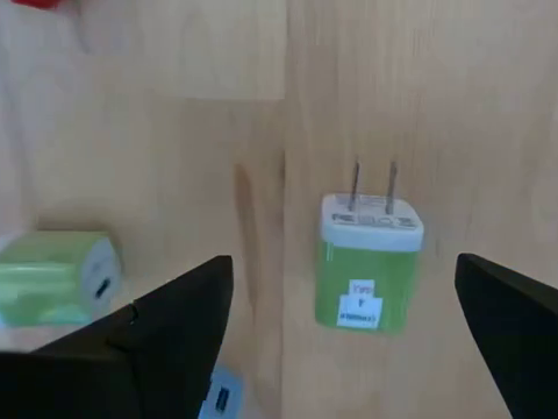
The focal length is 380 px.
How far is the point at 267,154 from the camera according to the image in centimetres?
13.9

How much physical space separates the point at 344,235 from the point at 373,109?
0.157 ft

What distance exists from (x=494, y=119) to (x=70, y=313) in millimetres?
166

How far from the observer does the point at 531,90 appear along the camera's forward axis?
0.400 feet

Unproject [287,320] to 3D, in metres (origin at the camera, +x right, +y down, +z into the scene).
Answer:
(0.004, 0.048, 0.164)

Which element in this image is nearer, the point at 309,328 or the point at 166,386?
the point at 166,386

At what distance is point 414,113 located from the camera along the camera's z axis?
12.9 cm

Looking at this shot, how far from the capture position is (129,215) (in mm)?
152

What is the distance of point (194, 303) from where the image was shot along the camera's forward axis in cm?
8.2

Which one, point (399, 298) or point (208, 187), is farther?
point (208, 187)

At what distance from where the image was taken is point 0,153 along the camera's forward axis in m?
0.148

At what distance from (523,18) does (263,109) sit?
9.1cm

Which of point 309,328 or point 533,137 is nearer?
point 533,137

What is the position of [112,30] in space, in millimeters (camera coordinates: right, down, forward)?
(-55, -59, 129)

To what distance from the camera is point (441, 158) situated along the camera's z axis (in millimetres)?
133

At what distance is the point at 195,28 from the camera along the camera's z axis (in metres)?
0.126

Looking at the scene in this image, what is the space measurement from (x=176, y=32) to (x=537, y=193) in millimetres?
142

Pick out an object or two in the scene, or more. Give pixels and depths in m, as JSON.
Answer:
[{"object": "green-and-white plug", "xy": [367, 274], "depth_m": 0.116}]
